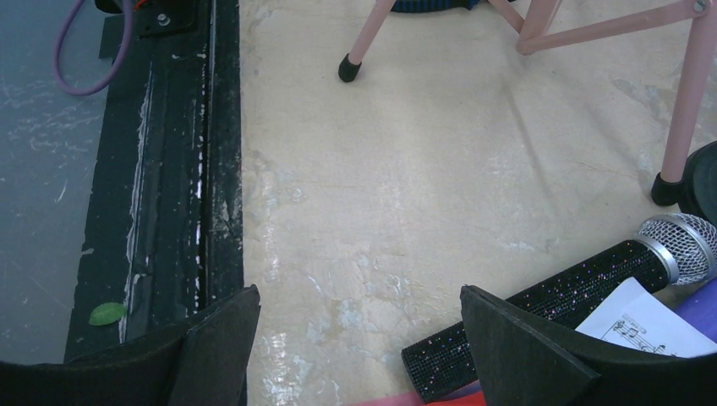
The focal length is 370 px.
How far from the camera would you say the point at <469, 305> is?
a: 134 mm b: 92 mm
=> a
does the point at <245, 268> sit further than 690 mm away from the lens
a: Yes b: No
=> b
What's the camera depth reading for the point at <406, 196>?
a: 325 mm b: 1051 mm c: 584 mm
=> a
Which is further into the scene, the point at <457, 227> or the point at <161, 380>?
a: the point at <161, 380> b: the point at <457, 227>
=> b
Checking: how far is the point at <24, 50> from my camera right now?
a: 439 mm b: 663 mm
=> a
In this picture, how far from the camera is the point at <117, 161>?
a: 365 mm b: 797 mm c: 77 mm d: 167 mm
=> a
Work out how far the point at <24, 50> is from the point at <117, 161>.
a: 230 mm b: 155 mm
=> a
